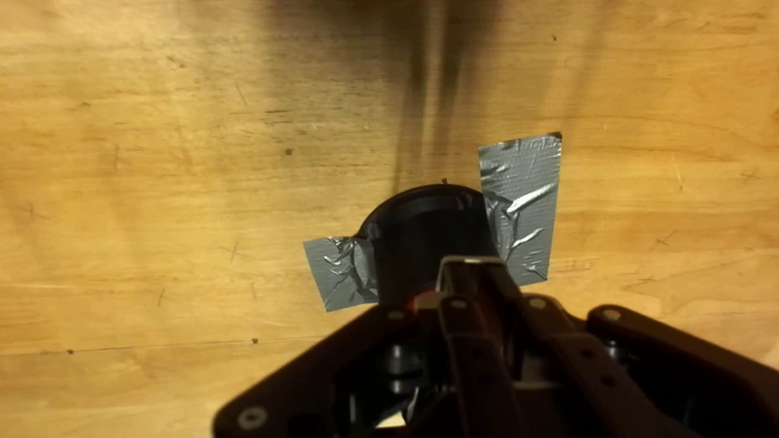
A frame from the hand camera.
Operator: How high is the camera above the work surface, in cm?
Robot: 22.3 cm
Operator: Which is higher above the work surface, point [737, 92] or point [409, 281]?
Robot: point [409, 281]
